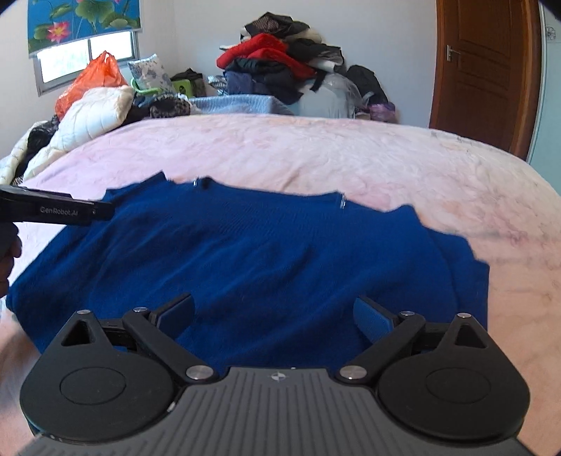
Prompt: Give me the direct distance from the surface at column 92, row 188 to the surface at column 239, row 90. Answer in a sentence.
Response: The surface at column 239, row 90 lies at a distance from the surface at column 92, row 188 of about 143.1 cm.

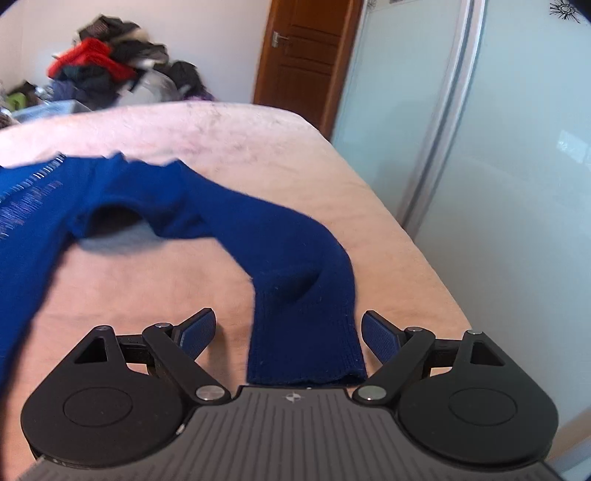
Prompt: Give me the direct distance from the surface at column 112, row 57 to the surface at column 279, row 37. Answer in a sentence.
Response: The surface at column 279, row 37 lies at a distance from the surface at column 112, row 57 of about 131.0 cm.

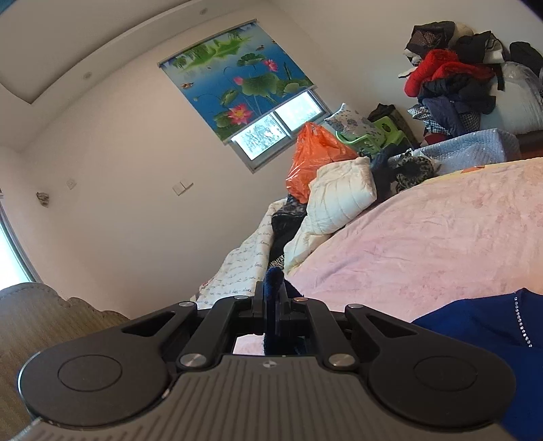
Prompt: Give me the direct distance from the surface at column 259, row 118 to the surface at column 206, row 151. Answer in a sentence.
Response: The surface at column 206, row 151 lies at a distance from the surface at column 259, row 118 of about 60.8 cm.

